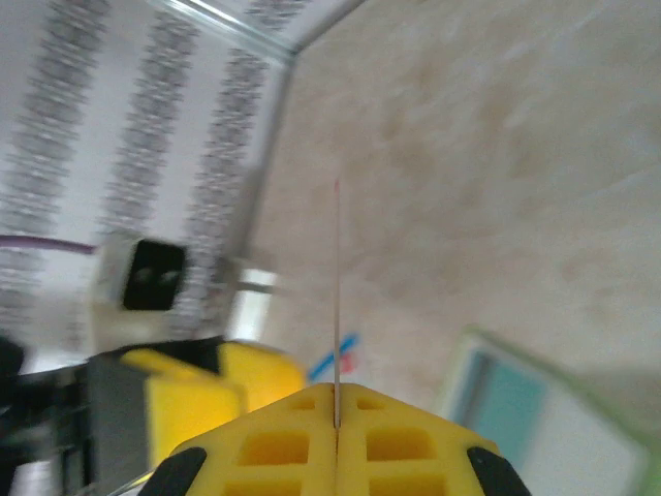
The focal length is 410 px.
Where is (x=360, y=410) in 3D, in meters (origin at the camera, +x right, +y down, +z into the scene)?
(0.006, 0.030, 0.077)

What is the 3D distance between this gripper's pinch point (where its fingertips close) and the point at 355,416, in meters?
0.021

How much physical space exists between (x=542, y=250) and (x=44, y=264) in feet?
2.290

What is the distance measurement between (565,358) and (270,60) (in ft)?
2.425

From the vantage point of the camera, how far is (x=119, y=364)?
17.2 cm

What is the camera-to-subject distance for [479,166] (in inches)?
12.10

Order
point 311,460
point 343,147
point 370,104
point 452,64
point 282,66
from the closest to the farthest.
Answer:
point 311,460
point 452,64
point 370,104
point 343,147
point 282,66

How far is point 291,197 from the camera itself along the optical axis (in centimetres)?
61.0

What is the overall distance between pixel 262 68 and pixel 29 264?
20.53 inches

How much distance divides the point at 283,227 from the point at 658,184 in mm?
473

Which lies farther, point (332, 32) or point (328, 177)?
point (332, 32)

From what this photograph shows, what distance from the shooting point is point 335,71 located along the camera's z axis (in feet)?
1.886

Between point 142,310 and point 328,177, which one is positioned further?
point 328,177

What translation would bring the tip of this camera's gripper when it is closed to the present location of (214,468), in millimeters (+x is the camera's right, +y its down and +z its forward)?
(-17, -4, -35)

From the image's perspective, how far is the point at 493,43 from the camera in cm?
32.2

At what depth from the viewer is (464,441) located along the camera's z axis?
0.213 feet

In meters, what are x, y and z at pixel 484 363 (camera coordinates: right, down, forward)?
(0.102, 0.073, 0.267)

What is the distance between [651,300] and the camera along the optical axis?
0.643ft

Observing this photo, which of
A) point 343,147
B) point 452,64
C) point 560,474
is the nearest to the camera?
point 560,474

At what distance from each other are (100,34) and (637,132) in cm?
73.4

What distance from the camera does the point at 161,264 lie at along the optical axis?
0.234 m

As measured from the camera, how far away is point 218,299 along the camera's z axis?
0.686m

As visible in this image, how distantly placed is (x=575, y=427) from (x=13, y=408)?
11.99 inches

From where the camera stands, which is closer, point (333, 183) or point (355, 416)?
point (355, 416)

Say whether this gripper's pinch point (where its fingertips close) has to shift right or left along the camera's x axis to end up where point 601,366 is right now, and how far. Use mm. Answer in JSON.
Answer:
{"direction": "right", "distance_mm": 140}

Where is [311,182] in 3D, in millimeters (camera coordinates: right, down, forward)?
(-27, -97, 563)

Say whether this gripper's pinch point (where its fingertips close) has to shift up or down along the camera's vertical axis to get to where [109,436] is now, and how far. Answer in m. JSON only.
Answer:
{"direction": "down", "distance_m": 0.041}
